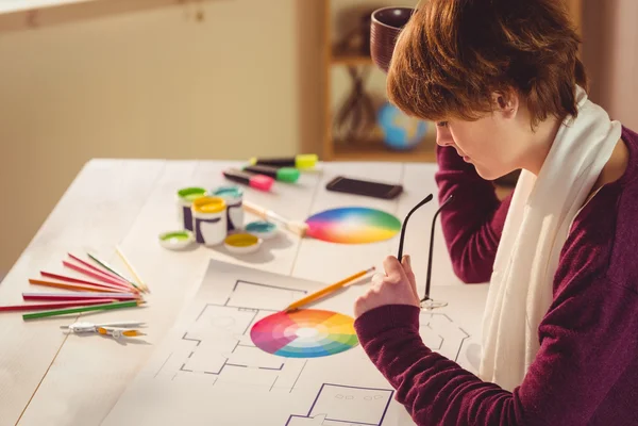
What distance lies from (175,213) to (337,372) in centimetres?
62

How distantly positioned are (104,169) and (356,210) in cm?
57

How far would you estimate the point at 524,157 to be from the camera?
1062 mm

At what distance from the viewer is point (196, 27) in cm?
303

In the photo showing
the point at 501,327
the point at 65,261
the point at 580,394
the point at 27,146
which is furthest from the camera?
the point at 27,146

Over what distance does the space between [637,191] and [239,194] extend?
0.83 meters

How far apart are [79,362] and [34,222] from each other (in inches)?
71.2

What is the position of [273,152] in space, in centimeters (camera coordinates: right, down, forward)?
(-16, -21, 327)

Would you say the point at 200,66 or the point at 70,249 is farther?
the point at 200,66

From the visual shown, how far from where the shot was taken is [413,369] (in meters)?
1.03

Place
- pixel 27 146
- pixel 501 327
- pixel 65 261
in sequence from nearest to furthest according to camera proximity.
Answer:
pixel 501 327 → pixel 65 261 → pixel 27 146

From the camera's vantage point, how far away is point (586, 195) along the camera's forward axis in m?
1.03

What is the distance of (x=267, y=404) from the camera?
3.67 feet

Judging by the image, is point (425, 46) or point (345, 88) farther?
point (345, 88)

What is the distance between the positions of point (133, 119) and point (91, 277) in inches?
64.2

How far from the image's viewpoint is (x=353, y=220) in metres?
1.65

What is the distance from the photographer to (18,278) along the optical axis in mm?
1453

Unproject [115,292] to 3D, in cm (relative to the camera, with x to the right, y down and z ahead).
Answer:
(-31, 12, 140)

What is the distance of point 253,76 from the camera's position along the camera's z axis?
3146 millimetres

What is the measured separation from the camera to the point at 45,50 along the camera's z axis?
2.76 metres

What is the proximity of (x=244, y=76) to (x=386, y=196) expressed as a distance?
4.97ft

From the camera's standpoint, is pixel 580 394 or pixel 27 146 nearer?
pixel 580 394

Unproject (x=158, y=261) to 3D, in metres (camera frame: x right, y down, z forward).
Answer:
(-0.26, 0.08, 1.51)
